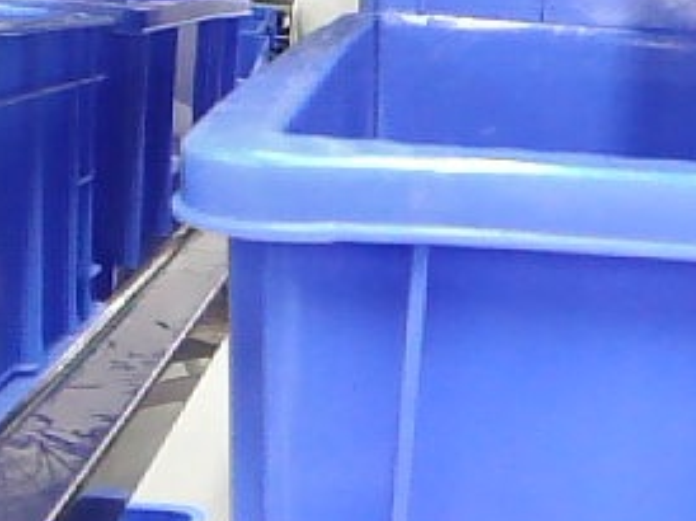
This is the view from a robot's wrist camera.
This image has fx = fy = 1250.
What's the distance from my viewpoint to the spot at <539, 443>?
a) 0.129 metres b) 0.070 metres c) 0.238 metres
c
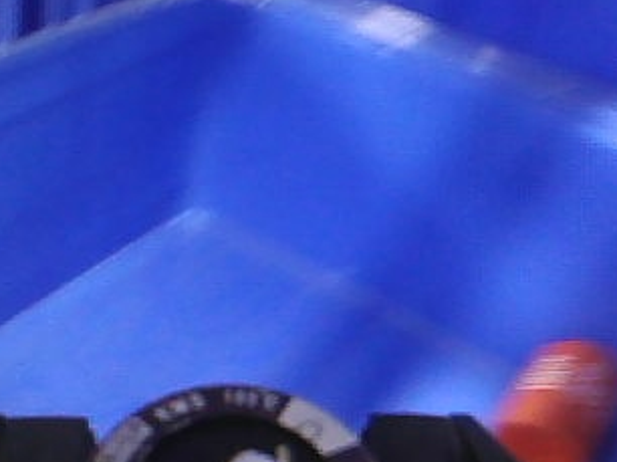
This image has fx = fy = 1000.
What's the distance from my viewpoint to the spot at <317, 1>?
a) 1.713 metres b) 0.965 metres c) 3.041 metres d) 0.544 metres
d
